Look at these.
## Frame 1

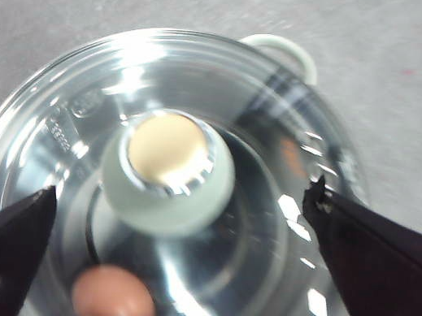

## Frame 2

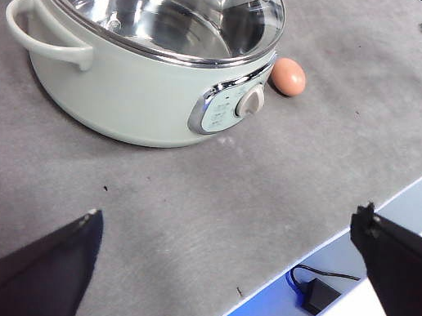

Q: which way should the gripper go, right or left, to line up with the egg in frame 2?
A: right
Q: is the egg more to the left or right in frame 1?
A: left
